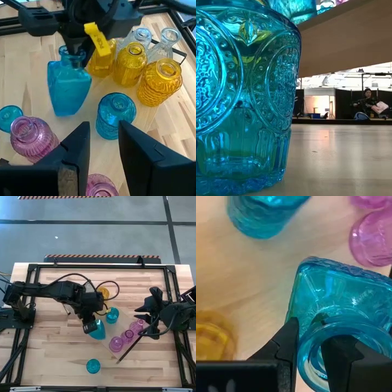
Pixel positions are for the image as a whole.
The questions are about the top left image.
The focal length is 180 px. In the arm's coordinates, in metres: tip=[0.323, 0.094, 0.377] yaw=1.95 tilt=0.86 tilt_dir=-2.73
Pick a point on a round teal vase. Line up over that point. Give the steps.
Round teal vase: pixel (115, 113)
Spot straight below the gripper: (98, 172)
Offset right in the picture ≈ 0.027 m
Offset up in the picture ≈ 0.076 m
Picture right, in the arm's axes = (cos(yaw), sin(yaw)) = (cos(1.95), sin(1.95)) = (-0.370, 0.929)
Picture up, in the arm's axes = (-sin(yaw), cos(yaw)) = (-0.929, -0.370)
Move = offset right * picture right + offset up * picture up = 0.027 * (-0.370, 0.929) + 0.076 * (-0.929, -0.370) = (-0.081, -0.003) m
Target = tip + move = (0.323, 0.094) + (-0.081, -0.003) = (0.242, 0.091) m
Length of the move = sqrt((-0.081)^2 + (-0.003)^2) = 0.081 m
Lined up already (within 0.02 m)? 0.081 >= 0.02, so no
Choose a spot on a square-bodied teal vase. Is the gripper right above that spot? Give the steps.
Square-bodied teal vase: pixel (68, 89)
Spot straight below the gripper: (98, 172)
Offset right in the picture ≈ -0.049 m
Offset up in the picture ≈ 0.124 m
Picture right, in the arm's axes = (cos(yaw), sin(yaw)) = (cos(1.95), sin(1.95)) = (-0.370, 0.929)
Picture up, in the arm's axes = (-sin(yaw), cos(yaw)) = (-0.929, -0.370)
Move = offset right * picture right + offset up * picture up = -0.049 * (-0.370, 0.929) + 0.124 * (-0.929, -0.370) = (-0.097, -0.091) m
Target = tip + move = (0.323, 0.094) + (-0.097, -0.091) = (0.226, 0.003) m
Length of the move = sqrt((-0.097)^2 + (-0.091)^2) = 0.133 m
Lined up (within 0.02 m)? 0.133 >= 0.02, so no
